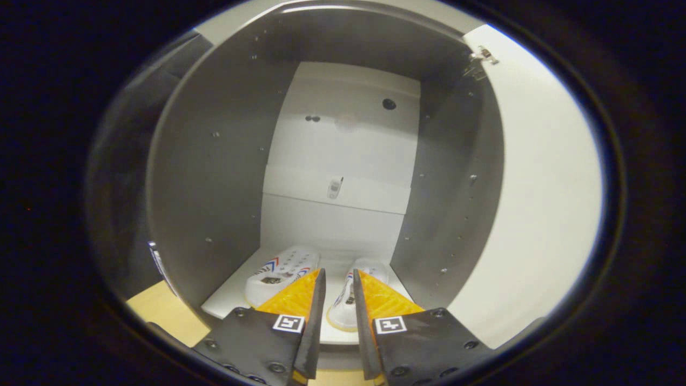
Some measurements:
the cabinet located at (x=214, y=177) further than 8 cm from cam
yes
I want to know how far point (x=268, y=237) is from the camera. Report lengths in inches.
15.6
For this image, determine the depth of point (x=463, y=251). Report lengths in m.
0.176
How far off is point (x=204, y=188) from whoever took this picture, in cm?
17.7
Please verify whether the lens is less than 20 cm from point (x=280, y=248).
no
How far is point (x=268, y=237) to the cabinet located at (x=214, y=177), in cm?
25.3
